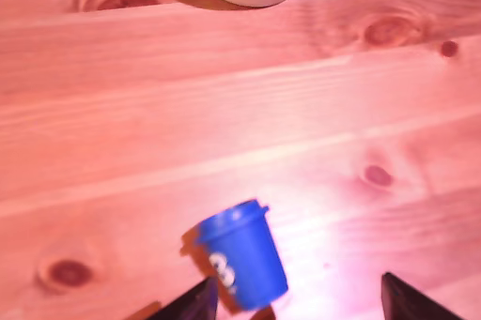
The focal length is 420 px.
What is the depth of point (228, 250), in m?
0.173
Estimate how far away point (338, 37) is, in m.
0.252
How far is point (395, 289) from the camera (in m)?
0.114
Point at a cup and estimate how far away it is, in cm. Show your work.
Pixel: (237, 239)
Opposite edges: (225, 210), (269, 304)
Size in the image = sqrt((269 - 225)^2 + (304 - 210)^2) = 104 px
True size: about 4.4 cm
Distance from the camera = focal length * true size / size in the image = 420 * 4.4 / 104 = 17.8 cm
